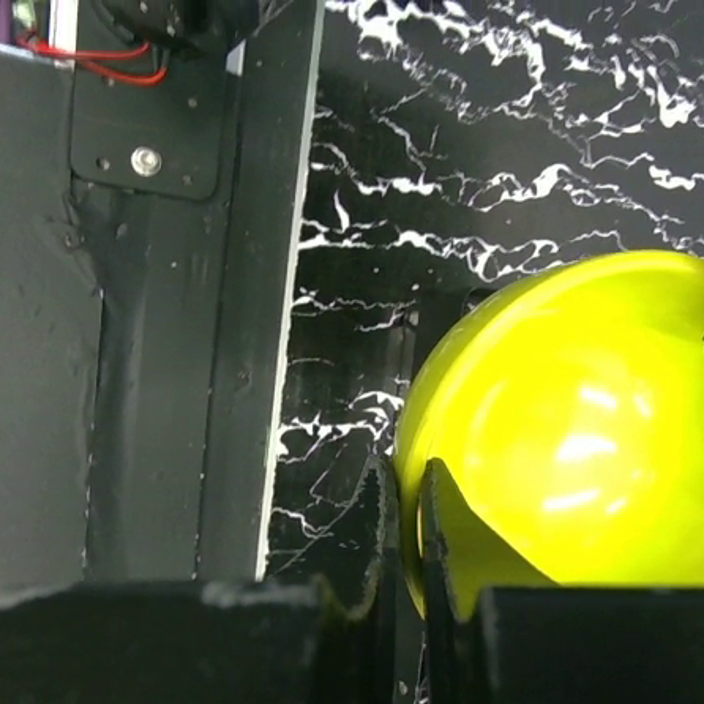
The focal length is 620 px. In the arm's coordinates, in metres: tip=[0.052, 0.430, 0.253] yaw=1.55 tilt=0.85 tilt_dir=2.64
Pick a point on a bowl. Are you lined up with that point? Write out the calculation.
Bowl: pixel (625, 456)
Going straight down, the gripper lands at: (225, 369)
Error right in the image ≈ 0.075 m
Error up in the image ≈ -0.008 m
Image right, in the arm's axes = (cos(yaw), sin(yaw)) = (cos(1.55), sin(1.55)) = (0.021, 1.000)
Image up, in the arm's axes = (-sin(yaw), cos(yaw)) = (-1.000, 0.021)
Move = error right · image right + error up · image up = 0.075 · (0.021, 1.000) + (-0.008) · (-1.000, 0.021) = (0.010, 0.075) m
Goal = tip + move = (0.052, 0.430) + (0.010, 0.075) = (0.062, 0.505) m
Length of the move = √(0.010² + 0.075²) = 0.076 m
Lined up (within 0.02 m)? 0.076 ≥ 0.02, so no
